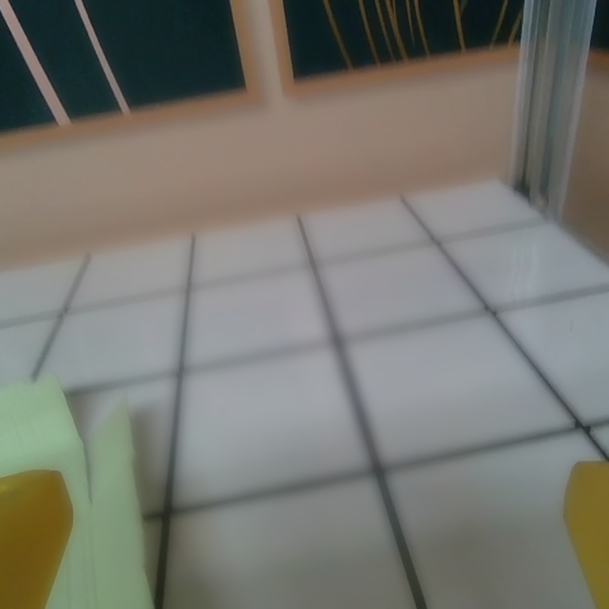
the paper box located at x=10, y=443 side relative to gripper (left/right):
Left.
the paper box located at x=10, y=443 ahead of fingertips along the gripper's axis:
14 centimetres.
